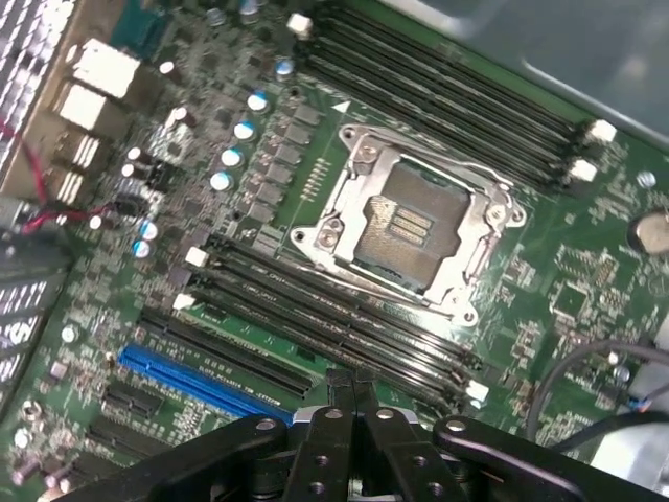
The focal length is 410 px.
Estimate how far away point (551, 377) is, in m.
0.202
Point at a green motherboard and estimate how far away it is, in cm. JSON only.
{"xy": [566, 282], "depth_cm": 21.1}
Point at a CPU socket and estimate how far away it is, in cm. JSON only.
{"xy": [412, 224], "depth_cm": 20.4}
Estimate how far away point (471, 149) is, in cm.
20.1
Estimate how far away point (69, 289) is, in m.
0.204
